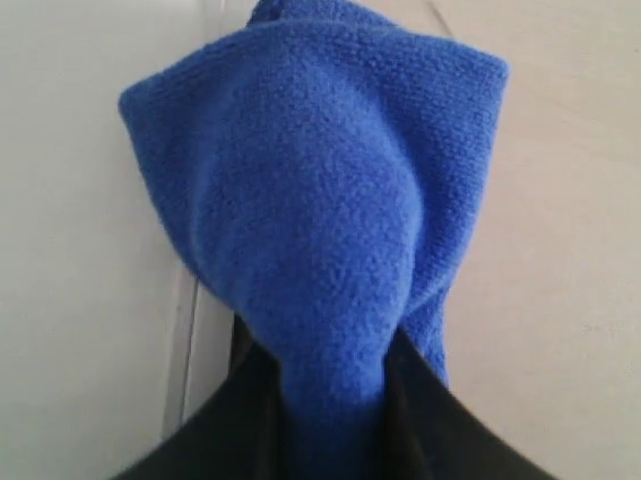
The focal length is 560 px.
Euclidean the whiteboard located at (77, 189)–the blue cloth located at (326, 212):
7.3 centimetres
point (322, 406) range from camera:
9.0 centimetres
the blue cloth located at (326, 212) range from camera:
10.0 centimetres
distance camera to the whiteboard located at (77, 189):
13.9 centimetres
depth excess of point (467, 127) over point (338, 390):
2.1 centimetres
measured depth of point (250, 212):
10.5 centimetres
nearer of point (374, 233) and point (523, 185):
point (374, 233)
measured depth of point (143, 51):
14.5 centimetres
